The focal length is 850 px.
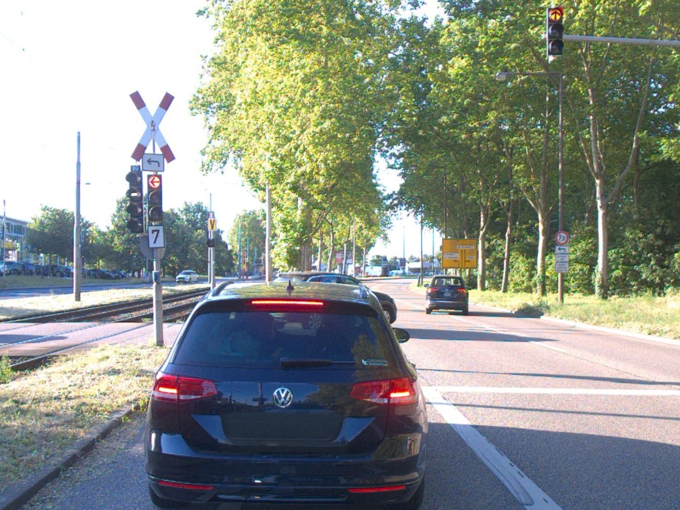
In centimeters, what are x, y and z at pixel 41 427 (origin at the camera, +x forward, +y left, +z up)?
(758, 268, -147)

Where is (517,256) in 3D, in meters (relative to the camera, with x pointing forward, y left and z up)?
(75.90, -15.75, -0.16)

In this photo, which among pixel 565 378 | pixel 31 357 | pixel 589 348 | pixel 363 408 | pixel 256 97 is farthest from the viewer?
pixel 256 97

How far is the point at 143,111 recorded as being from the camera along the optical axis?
1533 cm

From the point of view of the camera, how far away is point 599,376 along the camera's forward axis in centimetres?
1349

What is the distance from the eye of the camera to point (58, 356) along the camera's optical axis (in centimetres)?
1504

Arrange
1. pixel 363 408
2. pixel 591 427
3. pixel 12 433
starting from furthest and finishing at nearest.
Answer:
pixel 591 427
pixel 12 433
pixel 363 408

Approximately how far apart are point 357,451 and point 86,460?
305 centimetres

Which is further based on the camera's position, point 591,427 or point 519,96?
point 519,96

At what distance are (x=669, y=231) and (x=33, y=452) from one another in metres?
48.6

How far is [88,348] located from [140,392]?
7110 mm

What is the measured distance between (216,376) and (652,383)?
958cm

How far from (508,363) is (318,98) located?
2134cm

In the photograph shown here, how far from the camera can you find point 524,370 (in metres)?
14.2

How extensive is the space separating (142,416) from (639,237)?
1871 inches

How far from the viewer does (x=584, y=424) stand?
8.92 metres

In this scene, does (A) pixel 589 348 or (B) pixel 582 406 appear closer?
(B) pixel 582 406

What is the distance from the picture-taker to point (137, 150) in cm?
1524

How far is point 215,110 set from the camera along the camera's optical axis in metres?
62.0

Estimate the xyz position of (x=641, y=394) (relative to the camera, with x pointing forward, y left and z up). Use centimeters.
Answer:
(1133, -400, -177)

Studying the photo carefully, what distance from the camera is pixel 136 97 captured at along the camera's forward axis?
15.3 m

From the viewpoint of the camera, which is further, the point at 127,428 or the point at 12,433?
the point at 127,428

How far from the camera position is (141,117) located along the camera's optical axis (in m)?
15.4
